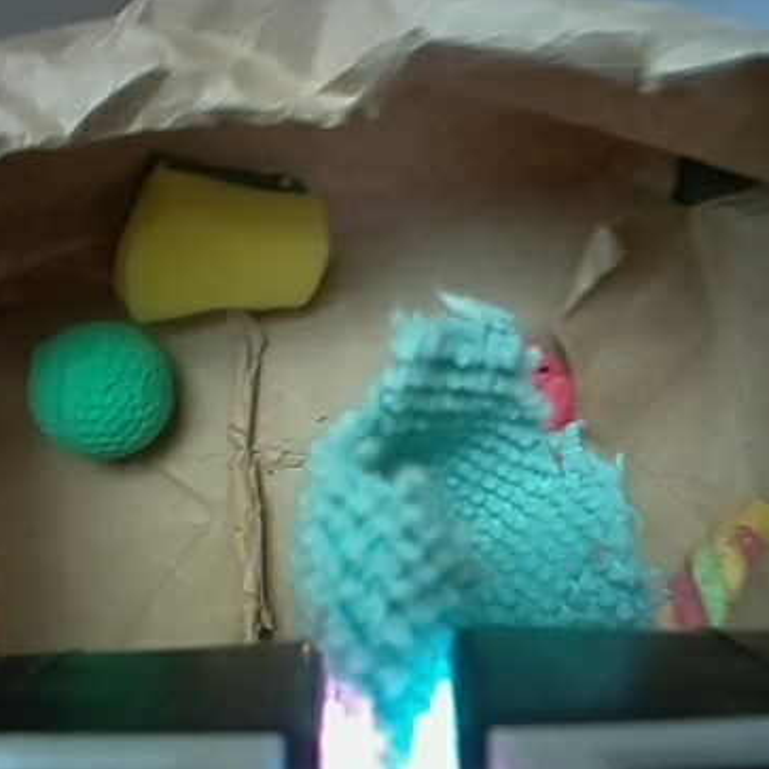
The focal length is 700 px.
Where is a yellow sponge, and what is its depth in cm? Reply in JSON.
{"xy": [210, 244], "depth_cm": 20.0}
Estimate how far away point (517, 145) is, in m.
0.217
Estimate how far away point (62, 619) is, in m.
0.216
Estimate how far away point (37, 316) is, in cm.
22.5
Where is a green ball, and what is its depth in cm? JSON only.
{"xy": [102, 384], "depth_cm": 20.2}
